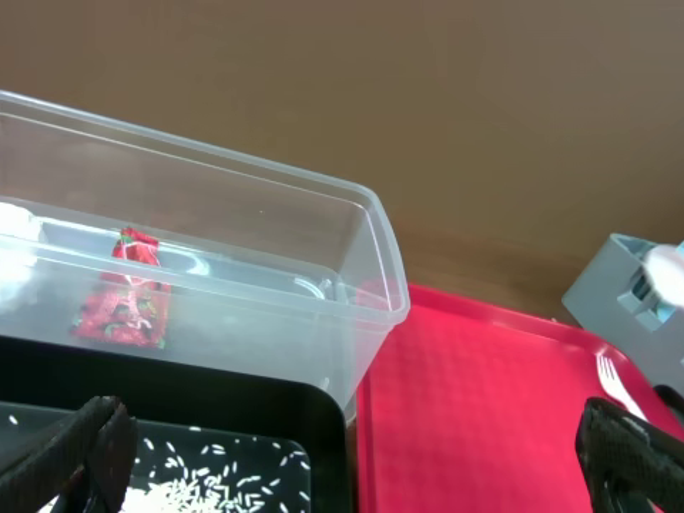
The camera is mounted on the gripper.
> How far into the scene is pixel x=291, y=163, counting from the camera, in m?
0.596
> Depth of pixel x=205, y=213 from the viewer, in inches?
16.1
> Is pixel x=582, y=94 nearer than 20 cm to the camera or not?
No
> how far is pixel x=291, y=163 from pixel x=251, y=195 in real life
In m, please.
0.209
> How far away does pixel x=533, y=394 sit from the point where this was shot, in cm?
39.4
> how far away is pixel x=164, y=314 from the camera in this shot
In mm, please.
249
